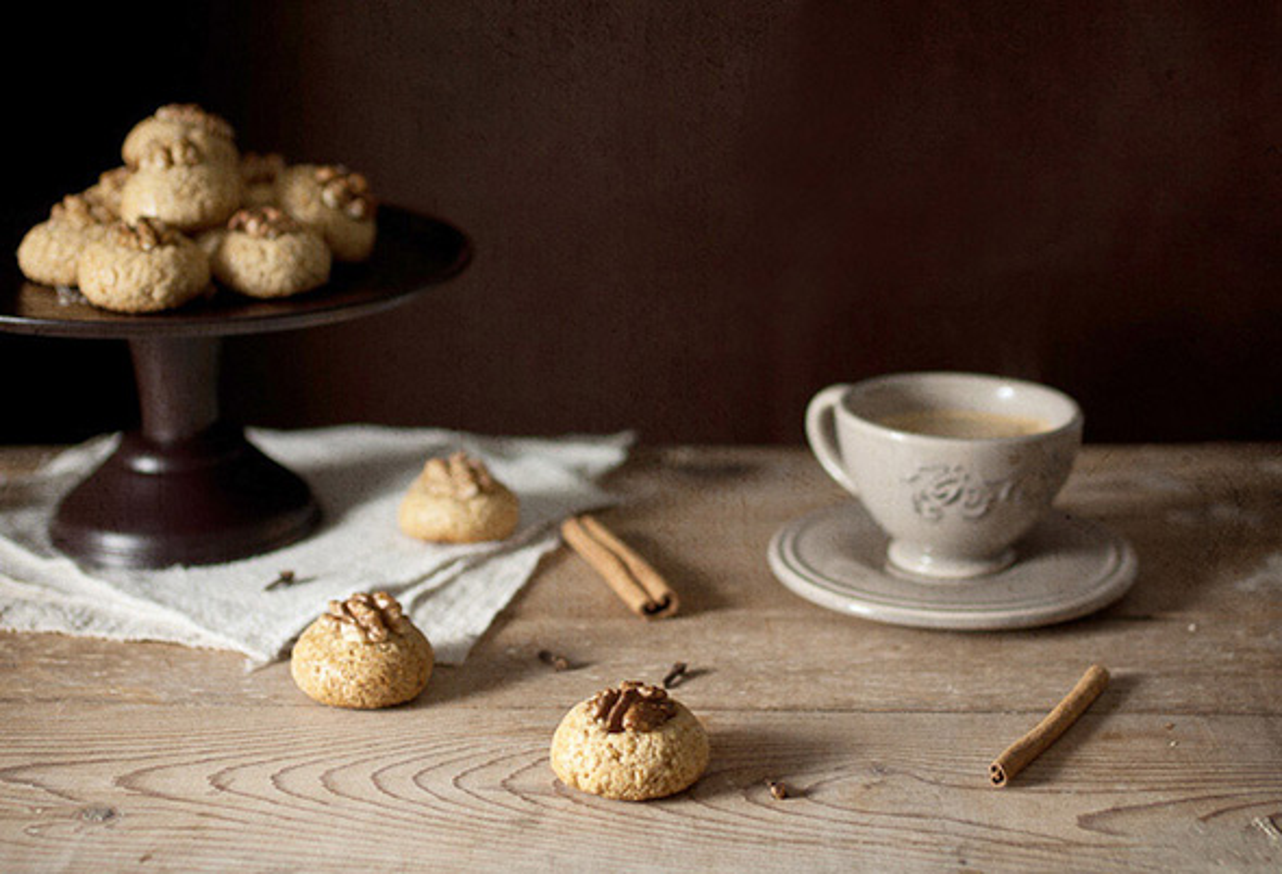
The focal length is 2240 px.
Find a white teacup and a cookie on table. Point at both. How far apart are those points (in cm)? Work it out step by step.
White teacup: pixel (948, 462), depth ≈ 90.1 cm
Cookie on table: pixel (631, 744), depth ≈ 78.9 cm
Difference across the image ≈ 16.1 cm
Depth difference = 90.1 − 78.9 = 11.2 cm
Distance = √(difference across the image² + depth difference²) = √(16.1² + 11.2²) = 19.6 cm
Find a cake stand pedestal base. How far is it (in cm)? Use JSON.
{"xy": [181, 477], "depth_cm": 97.3}
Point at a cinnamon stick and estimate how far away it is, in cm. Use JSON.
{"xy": [1048, 727], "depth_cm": 82.4}
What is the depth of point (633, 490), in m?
1.07
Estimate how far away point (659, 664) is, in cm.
88.7
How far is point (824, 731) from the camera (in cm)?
83.5
